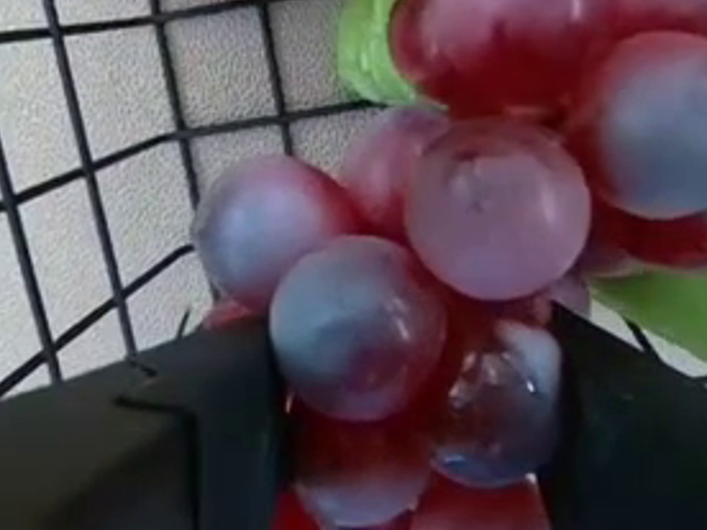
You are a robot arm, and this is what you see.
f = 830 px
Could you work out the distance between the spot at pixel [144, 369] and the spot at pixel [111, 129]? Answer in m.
Around 0.141 meters.
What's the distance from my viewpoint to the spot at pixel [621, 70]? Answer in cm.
8.2 centimeters, roughly.
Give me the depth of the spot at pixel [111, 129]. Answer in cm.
About 20.0 centimeters.
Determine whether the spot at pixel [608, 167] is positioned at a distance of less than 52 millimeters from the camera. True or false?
False.
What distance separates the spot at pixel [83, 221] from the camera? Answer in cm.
Somewhere near 20.5 centimeters.
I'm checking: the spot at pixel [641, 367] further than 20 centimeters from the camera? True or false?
False.
